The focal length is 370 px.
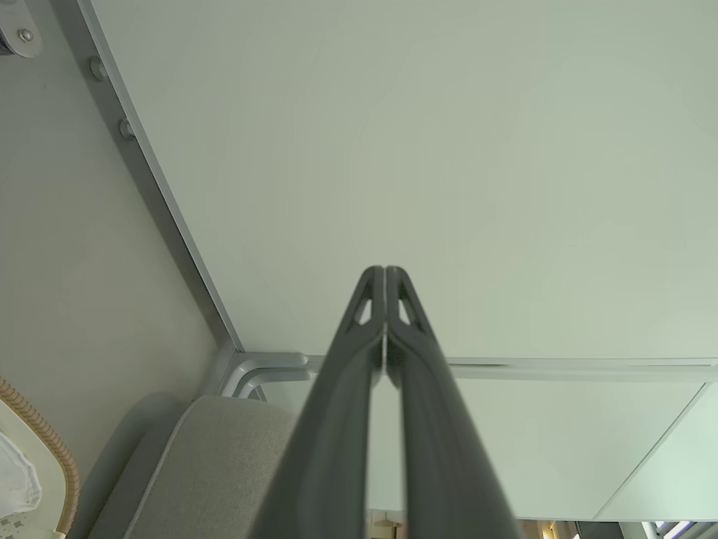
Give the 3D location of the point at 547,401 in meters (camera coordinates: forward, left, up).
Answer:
(0.904, -0.476, -0.333)

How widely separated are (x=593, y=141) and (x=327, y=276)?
505mm

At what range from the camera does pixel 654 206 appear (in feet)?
1.810

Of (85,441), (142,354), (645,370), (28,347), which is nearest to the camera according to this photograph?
(28,347)

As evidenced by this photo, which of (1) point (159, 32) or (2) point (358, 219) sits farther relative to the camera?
(2) point (358, 219)

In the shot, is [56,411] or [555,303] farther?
[555,303]

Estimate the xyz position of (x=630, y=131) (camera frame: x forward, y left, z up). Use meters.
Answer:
(0.484, -0.384, 0.195)

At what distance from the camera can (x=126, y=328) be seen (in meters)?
0.656

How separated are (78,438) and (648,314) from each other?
1030mm

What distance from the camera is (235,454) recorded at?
0.579m

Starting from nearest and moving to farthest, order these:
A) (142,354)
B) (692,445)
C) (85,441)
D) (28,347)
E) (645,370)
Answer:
(28,347) → (85,441) → (142,354) → (645,370) → (692,445)

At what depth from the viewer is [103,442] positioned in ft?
1.982

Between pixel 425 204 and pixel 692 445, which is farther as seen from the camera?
pixel 692 445

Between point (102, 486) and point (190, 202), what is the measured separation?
1.609 feet

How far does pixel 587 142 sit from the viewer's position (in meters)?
0.504

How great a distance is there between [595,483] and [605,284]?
0.903m

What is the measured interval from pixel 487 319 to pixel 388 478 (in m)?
0.816

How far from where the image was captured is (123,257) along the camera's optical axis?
2.120ft

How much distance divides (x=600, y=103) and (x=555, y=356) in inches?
22.32

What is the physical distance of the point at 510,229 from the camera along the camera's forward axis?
2.021ft

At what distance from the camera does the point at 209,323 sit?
920mm

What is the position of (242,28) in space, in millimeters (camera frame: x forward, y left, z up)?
(469, 152, 317)

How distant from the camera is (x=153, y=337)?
72.2cm
